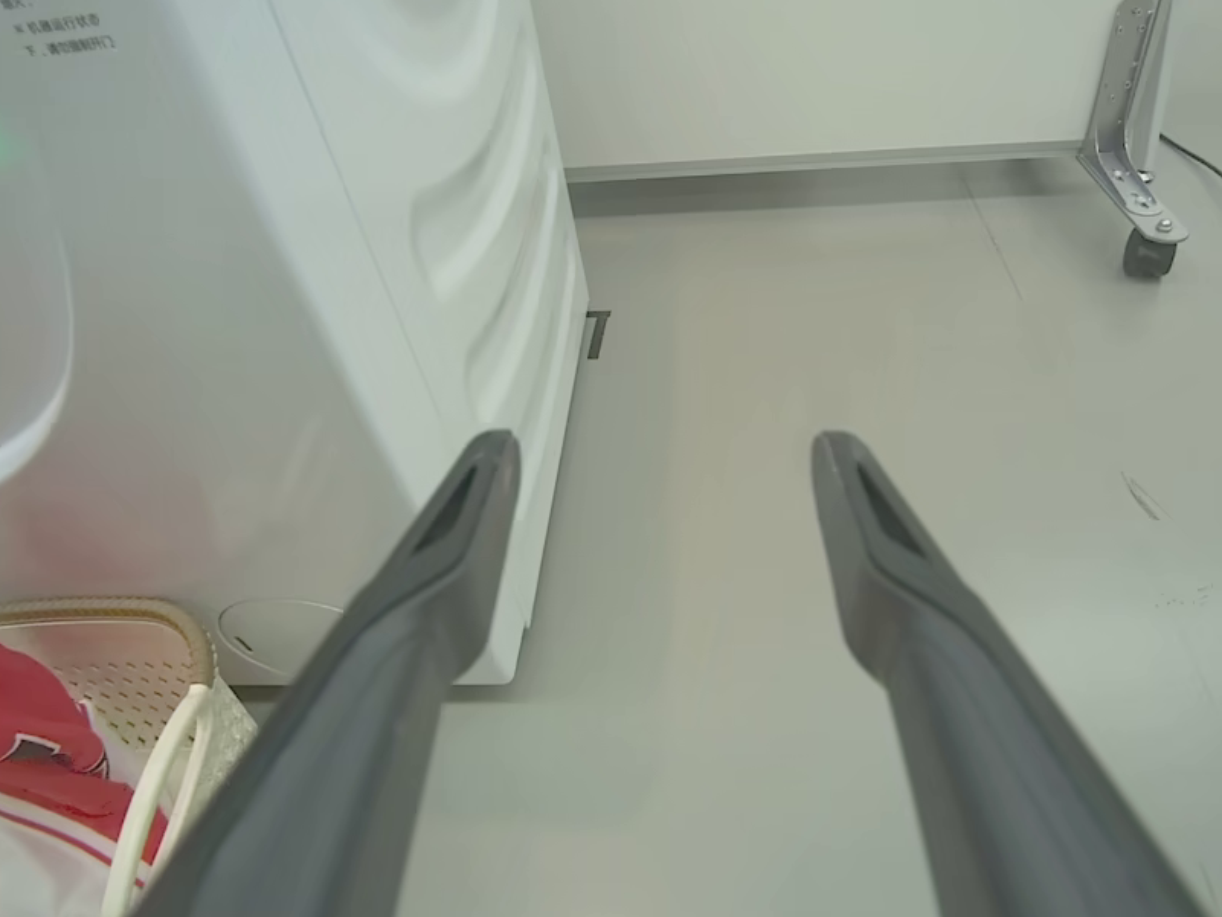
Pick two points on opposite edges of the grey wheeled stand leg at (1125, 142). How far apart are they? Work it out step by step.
Actual span ≈ 25.3 cm
Endpoints: (1110, 36), (1146, 278)
Span in the image = √((1146 - 1110)² + (278 - 36)²) = 245 px
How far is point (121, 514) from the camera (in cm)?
35.8
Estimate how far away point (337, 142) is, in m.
0.291
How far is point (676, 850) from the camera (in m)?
0.417
